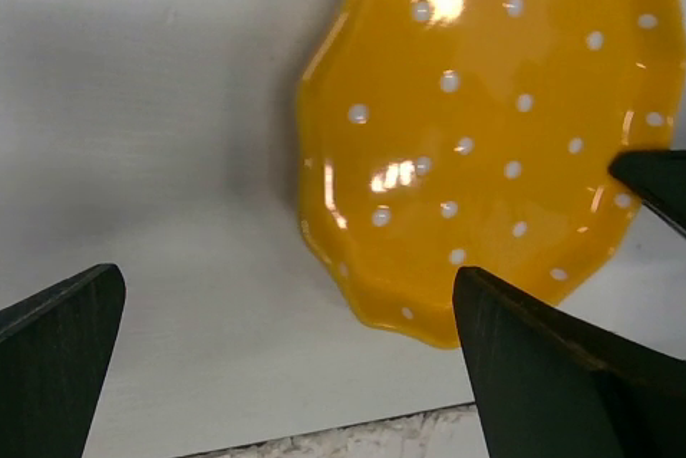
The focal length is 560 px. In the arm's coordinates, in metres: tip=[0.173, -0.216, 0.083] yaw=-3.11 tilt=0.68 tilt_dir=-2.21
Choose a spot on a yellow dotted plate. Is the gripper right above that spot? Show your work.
Yellow dotted plate: pixel (504, 49)
Where the gripper would land: (211, 197)
Offset right in the picture ≈ 0.119 m
Offset up in the picture ≈ 0.050 m
Picture right, in the arm's axes = (cos(yaw), sin(yaw)) = (cos(-3.11), sin(-3.11)) = (-1.000, -0.032)
Picture up, in the arm's axes = (-sin(yaw), cos(yaw)) = (0.032, -1.000)
Move = offset right * picture right + offset up * picture up = 0.119 * (-1.000, -0.032) + 0.050 * (0.032, -1.000) = (-0.117, -0.054) m
Goal = tip + move = (0.173, -0.216) + (-0.117, -0.054) = (0.056, -0.270) m
Distance to move = sqrt((-0.117)^2 + (-0.054)^2) = 0.129 m
Lined up (within 0.02 m)? 0.129 >= 0.02, so no
